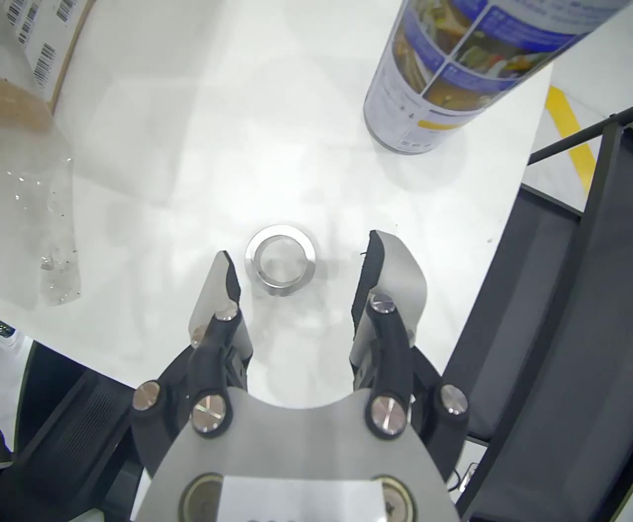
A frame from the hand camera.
the spot at (177, 250) z-depth: 183 mm
estimated depth of the spot at (181, 333): 187 mm
depth at the spot at (407, 33): 91 mm
